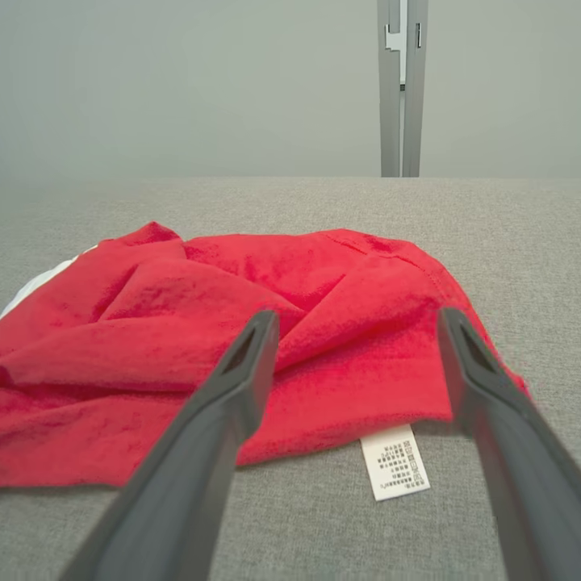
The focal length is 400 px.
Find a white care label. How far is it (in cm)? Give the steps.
Position in the image: (394, 465)
Edges: (386, 430), (403, 494)
Span in pixels = √((403 - 386)² + (494 - 430)²) = 66 px
Actual span ≈ 3.0 cm
Distance = focal length · actual span / span in pixels = 400 · 3.0 / 66 = 18.2 cm
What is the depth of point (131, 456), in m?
0.191
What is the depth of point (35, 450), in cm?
18.9
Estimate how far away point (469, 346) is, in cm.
9.3
